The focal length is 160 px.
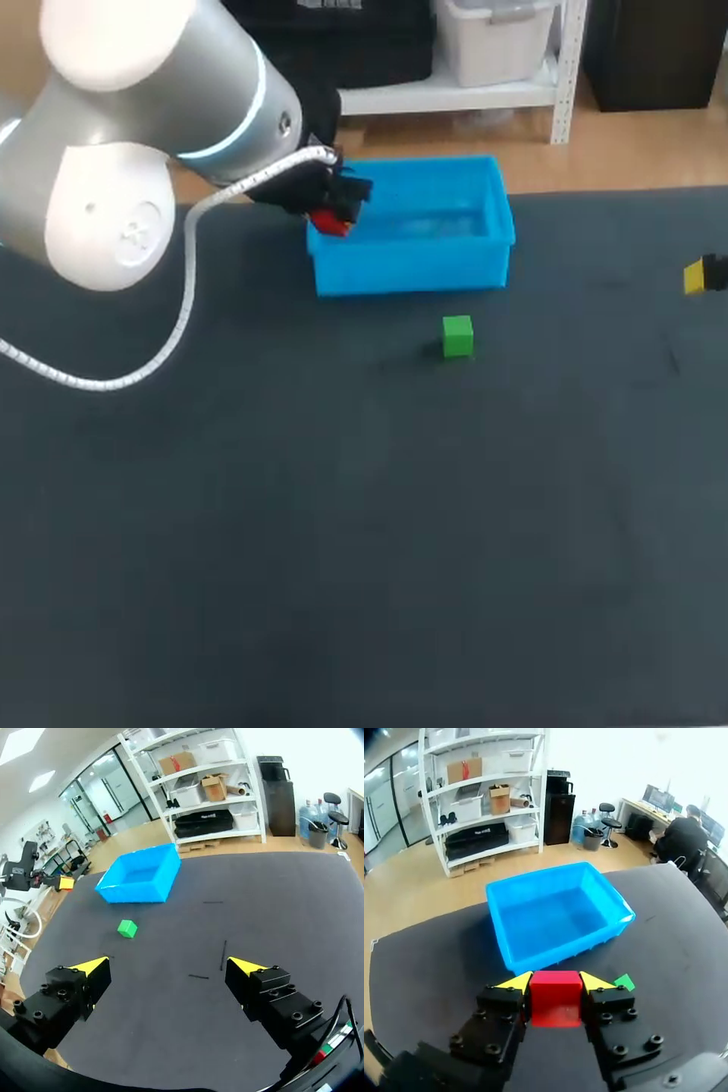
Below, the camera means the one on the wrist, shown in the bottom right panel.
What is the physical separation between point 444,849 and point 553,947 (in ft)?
5.648

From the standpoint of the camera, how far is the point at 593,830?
1813 mm

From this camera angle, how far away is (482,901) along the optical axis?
1.300m

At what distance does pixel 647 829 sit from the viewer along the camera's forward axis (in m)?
2.118

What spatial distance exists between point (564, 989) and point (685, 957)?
376 mm

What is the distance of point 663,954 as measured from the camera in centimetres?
27.2

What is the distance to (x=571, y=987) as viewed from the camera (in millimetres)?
86

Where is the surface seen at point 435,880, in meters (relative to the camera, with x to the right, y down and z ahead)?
(-1.268, -0.344, 1.475)

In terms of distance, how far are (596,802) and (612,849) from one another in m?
0.749

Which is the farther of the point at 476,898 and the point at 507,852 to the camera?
the point at 507,852

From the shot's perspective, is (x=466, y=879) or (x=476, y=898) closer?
(x=476, y=898)

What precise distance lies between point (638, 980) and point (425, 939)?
17.70 inches

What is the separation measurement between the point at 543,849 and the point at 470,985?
6.090ft

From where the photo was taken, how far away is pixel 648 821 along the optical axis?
199.3 cm

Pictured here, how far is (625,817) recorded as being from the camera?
213.3 cm

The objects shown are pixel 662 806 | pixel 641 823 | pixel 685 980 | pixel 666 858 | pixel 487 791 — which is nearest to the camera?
pixel 685 980

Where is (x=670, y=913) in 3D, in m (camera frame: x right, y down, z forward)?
(0.348, 0.010, 0.347)

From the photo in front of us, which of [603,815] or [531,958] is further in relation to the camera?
[603,815]

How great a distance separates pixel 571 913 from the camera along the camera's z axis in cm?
33.4

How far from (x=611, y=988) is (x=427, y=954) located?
34.5 centimetres

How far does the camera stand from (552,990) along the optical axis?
87 millimetres

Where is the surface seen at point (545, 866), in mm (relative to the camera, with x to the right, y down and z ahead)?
(-7, -457, 1634)

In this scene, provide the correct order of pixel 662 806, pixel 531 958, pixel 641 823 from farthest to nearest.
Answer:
pixel 641 823 > pixel 662 806 > pixel 531 958
